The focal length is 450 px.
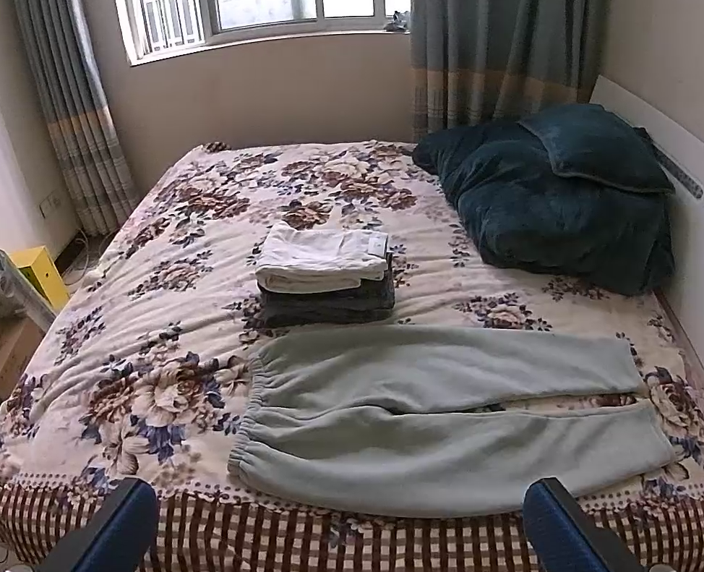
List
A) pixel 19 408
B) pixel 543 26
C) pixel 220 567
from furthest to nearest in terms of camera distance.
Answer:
pixel 543 26 → pixel 19 408 → pixel 220 567

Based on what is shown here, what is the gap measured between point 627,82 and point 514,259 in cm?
115.3

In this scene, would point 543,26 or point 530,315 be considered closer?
point 530,315

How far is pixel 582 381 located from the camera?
92.6cm

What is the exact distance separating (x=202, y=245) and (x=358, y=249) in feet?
2.038

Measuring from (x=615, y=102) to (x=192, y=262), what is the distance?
186.2cm

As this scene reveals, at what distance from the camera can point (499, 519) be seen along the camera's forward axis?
70.1 cm

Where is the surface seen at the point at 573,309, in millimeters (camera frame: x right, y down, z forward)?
(635, 50, 1144)

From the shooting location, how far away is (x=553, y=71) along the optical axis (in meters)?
1.799

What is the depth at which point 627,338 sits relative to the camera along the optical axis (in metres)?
1.045

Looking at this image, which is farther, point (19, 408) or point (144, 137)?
point (144, 137)

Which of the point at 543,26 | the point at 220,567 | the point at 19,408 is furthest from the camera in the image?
the point at 543,26

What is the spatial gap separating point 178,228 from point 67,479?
996mm

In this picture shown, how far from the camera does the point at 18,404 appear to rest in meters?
0.941

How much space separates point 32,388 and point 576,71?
8.293ft

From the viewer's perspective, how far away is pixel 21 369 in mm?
1496

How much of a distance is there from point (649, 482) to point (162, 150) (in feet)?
8.746

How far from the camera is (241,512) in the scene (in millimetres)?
705

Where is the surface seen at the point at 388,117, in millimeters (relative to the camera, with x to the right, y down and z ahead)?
(189, -881, 2160)

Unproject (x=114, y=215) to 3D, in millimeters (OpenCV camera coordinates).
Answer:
(-1464, -478, 2422)

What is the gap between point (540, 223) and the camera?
3.910 ft

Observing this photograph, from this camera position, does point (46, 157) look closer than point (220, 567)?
No

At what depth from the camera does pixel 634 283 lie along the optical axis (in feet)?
3.782
